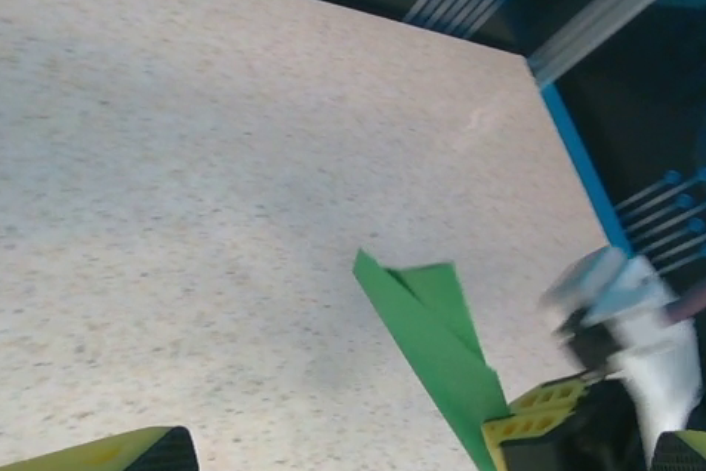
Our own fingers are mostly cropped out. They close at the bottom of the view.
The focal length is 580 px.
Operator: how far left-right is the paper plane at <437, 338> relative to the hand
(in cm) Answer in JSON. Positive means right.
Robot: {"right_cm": 0.8}
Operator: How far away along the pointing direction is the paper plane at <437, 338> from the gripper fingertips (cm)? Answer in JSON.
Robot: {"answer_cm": 18.6}
